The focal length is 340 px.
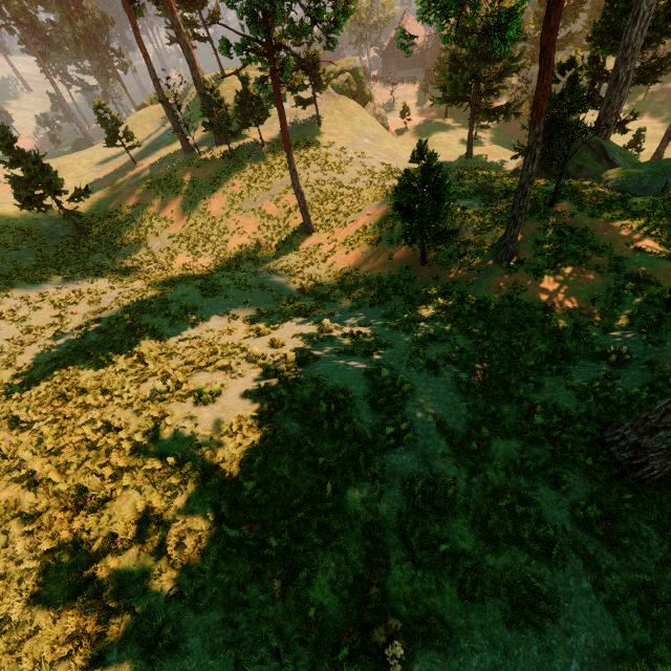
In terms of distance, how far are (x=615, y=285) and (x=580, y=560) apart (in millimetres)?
11892

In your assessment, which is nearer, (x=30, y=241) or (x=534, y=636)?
(x=534, y=636)

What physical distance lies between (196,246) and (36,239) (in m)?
13.9

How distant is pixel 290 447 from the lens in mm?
6992

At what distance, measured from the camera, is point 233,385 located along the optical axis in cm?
888

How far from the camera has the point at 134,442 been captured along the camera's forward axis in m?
7.03

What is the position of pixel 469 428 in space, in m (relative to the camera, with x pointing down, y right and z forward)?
(2.33, 3.35, 8.41)

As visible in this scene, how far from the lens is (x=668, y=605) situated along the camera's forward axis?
6.07 m

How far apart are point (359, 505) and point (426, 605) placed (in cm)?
181

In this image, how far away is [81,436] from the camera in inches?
296

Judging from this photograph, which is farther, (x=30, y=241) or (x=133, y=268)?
(x=30, y=241)

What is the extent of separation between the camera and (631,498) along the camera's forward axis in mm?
7641

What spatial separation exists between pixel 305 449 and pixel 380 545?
2.20m

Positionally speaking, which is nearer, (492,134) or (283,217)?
(283,217)

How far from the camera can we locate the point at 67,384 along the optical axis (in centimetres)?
1187

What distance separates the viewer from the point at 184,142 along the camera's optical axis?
34.4m

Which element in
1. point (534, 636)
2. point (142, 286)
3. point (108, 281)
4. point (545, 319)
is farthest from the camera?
point (108, 281)

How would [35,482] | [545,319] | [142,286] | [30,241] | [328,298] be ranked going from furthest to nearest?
1. [30,241]
2. [142,286]
3. [328,298]
4. [545,319]
5. [35,482]

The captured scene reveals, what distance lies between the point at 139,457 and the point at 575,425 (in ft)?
34.4

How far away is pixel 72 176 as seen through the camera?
40.9m

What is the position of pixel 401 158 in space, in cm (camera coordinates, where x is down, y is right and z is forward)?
(-2062, 765, 3916)

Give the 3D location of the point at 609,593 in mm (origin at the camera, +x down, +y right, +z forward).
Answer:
(4706, 4993, 6109)

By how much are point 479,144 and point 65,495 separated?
53.7m
